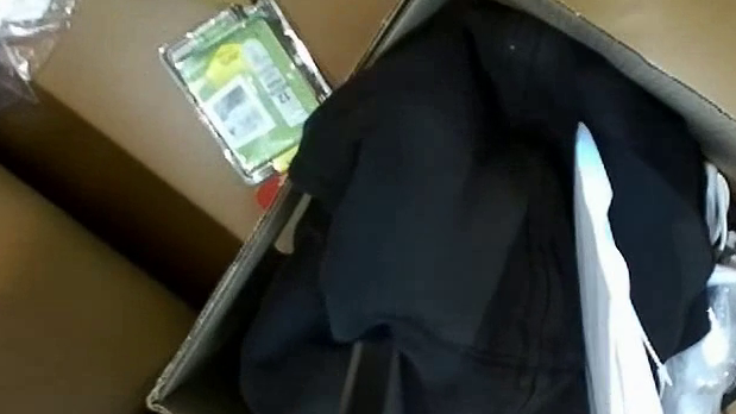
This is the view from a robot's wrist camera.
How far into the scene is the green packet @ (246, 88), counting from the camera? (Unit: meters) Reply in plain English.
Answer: From the lens, the green packet @ (246, 88) is about 0.705 meters away.
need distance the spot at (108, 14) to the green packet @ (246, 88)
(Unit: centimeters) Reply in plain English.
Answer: As the crow flies, the spot at (108, 14) to the green packet @ (246, 88) is 12.5 centimeters.
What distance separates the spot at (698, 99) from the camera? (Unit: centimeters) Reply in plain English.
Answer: In this image, the depth of the spot at (698, 99) is roughly 46.1 centimeters.
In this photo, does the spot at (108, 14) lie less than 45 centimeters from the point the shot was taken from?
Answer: nope
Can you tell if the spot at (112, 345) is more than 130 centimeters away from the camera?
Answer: nope
